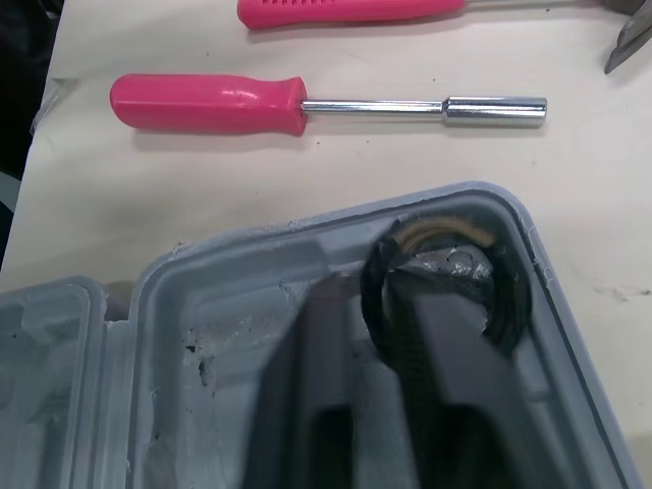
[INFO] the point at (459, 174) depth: 15.2 cm
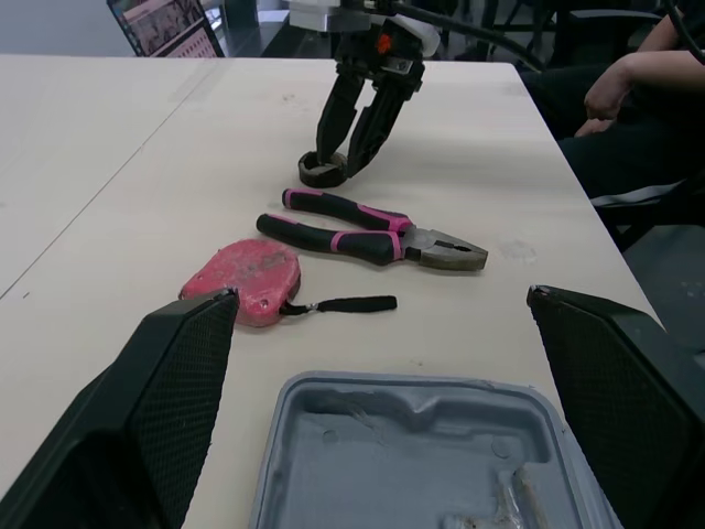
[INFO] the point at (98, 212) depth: 35.1 cm
